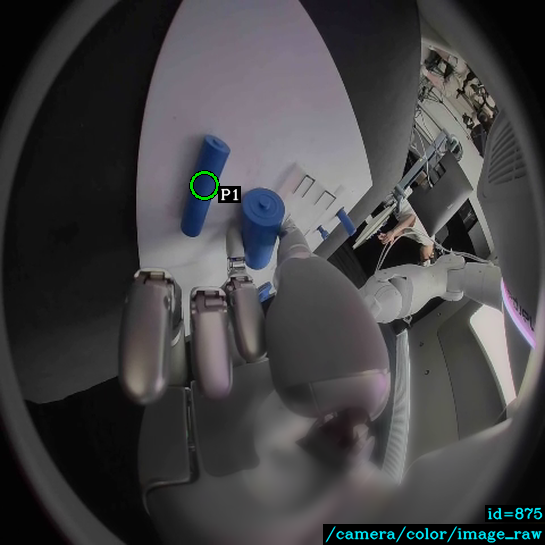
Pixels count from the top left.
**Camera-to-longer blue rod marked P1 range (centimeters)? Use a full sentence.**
The camera sees the longer blue rod marked P1 at a depth of 6.7 cm.

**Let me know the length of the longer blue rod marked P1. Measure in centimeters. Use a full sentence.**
A ruler laid along the longer blue rod marked P1 would read about 4.9 cm.

